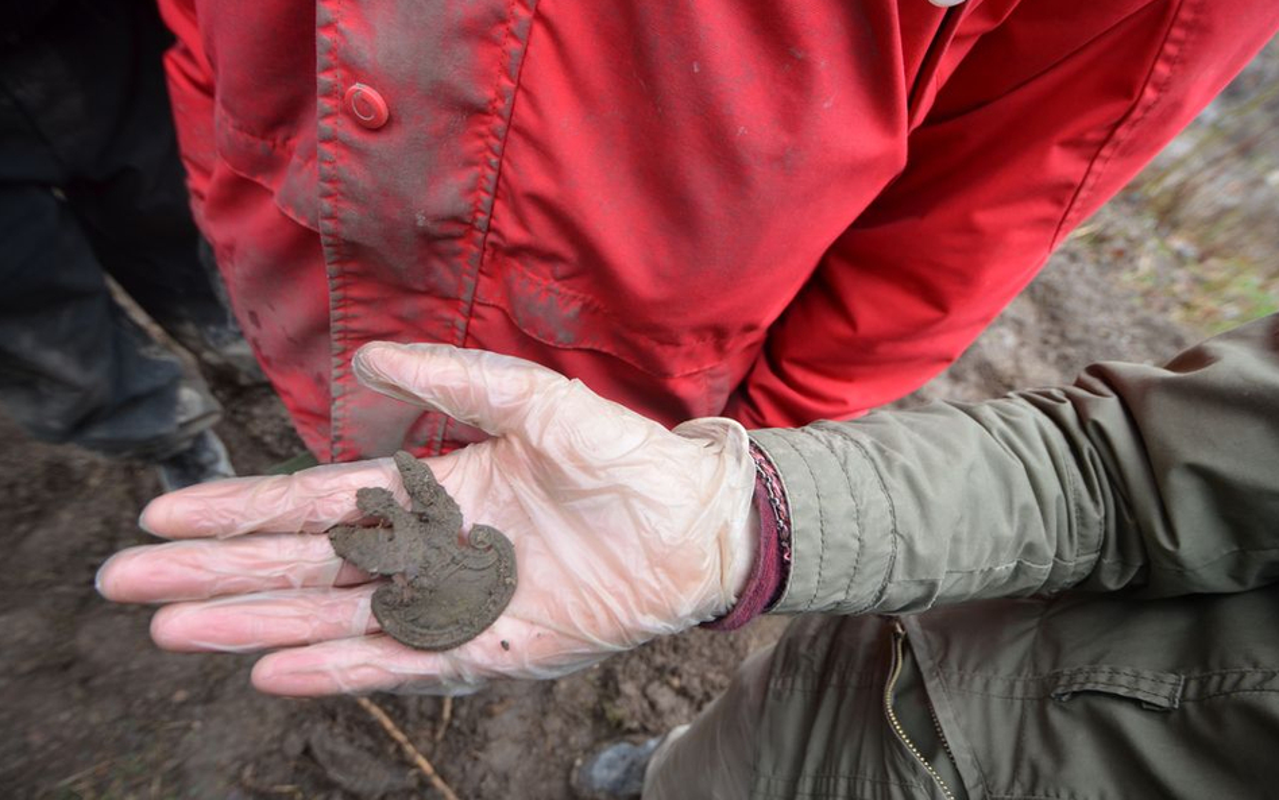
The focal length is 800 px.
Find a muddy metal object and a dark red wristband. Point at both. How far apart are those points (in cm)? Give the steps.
Muddy metal object: pixel (429, 563), depth ≈ 24.6 cm
Dark red wristband: pixel (766, 551), depth ≈ 22.6 cm
Difference in the image plane ≈ 10.1 cm
Depth difference = 24.6 − 22.6 = 2.0 cm
Total distance = √(difference in the image plane² + depth difference²) = √(10.1² + 2.0²) = 10.3 cm
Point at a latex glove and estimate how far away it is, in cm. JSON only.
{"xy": [530, 483], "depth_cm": 26.2}
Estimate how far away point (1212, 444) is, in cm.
20.1
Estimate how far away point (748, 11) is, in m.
0.19
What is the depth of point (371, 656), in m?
0.24
